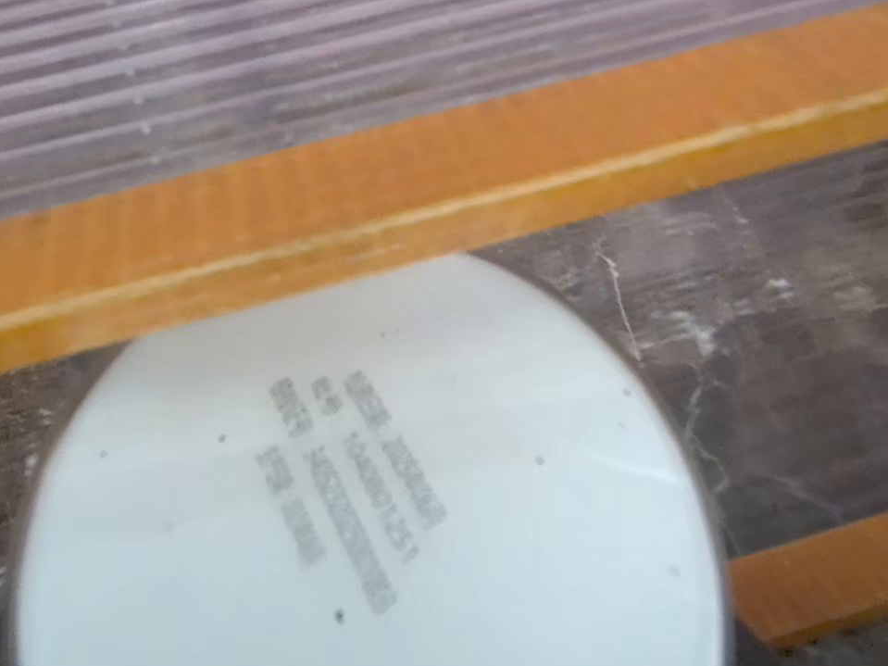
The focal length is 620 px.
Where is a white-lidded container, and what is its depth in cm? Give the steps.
Position in the image: (368, 564)
Opposite edges: (24, 527), (714, 527)
Size in the image = 714 - 24 = 690 px
True size ≈ 7.2 cm
Distance from the camera = focal length * true size / size in the image = 620 * 7.2 / 690 = 6.5 cm
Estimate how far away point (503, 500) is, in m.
0.066
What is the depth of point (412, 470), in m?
0.068
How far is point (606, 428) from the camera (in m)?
0.070
